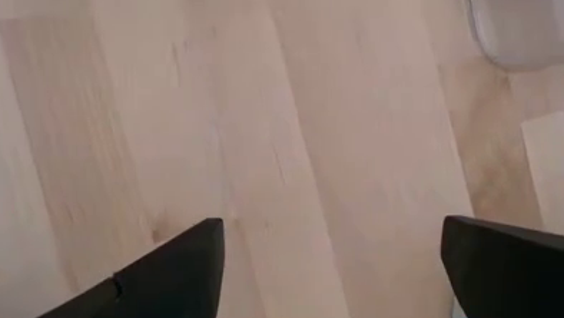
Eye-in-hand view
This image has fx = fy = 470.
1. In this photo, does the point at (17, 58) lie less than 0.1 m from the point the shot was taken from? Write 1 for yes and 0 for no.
0
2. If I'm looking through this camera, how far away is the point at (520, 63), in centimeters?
29.7 cm
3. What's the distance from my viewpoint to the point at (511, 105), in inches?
11.6 in
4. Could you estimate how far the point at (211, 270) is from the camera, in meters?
0.095 m
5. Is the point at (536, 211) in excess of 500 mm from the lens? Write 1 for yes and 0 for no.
0
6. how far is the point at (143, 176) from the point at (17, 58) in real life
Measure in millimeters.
88 mm
